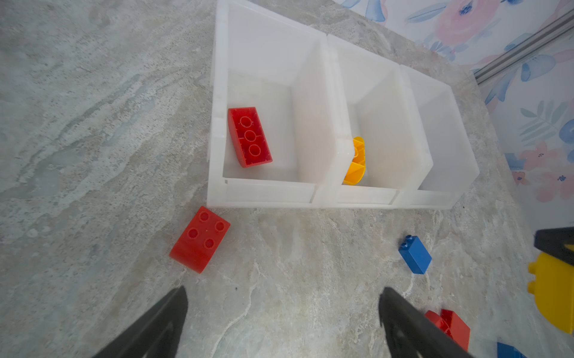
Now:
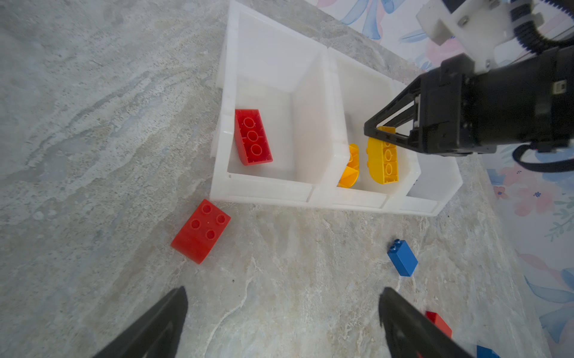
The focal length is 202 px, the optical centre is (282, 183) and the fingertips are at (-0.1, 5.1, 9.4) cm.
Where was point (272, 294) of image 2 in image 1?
[278, 300]
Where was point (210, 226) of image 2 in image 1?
[209, 234]
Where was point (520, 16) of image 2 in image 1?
out of view
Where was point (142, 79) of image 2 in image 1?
[133, 83]
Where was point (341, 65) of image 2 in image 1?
[343, 52]
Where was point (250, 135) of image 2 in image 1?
[247, 135]
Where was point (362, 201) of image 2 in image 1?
[370, 198]
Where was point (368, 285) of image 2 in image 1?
[378, 285]
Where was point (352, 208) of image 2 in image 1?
[359, 206]
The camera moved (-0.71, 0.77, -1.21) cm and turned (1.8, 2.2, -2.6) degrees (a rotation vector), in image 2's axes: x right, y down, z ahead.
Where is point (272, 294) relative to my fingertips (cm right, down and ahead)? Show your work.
Match in image 1: (278, 300)
Lens distortion: small
Corrected for the turn = (278, 300) rotated by (-1.8, -2.2, 2.6) degrees = (265, 308)
Parallax in y = 308 - 294 = 14 px
Pixels from centre = 308 - 183 = 125 px
Depth = (focal length · move down - pixels from centre · move ahead) / parallax = (202 · 0.77 - 125 · (-1.21)) / 14 = (155.54 - (-151.25)) / 14 = 306.79 / 14 = 21.9 cm
Right of the camera ≈ -1.1 cm
Down from the camera ≈ 11.3 cm
Offset = (right, down, depth) - fingertips = (-1.1, 11.3, 21.9) - (-0.1, 5.1, 9.4) = (-1.0, 6.2, 12.5) cm
Would closing now pinch that exact spot? no
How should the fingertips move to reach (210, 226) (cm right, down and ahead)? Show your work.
Match in image 1: (209, 234)
Lens distortion: small
Corrected for the turn = (209, 234) rotated by (-1.8, -2.2, 2.6) degrees = (197, 238)
Parallax in x = 197 - 210 = -13 px
Pixels from centre = 197 - 282 = -85 px
Depth = (focal length · move right - pixels from centre · move ahead) / parallax = (202 · (-0.71) - (-85) · (-1.21)) / (-13) = (-143.42 - 102.85) / (-13) = -246.27 / (-13) = 18.9 cm
Right of the camera ≈ -6.7 cm
Down from the camera ≈ 3.8 cm
Offset = (right, down, depth) - fingertips = (-6.7, 3.8, 18.9) - (-0.1, 5.1, 9.4) = (-6.6, -1.3, 9.5) cm
Would closing now pinch that exact spot? no
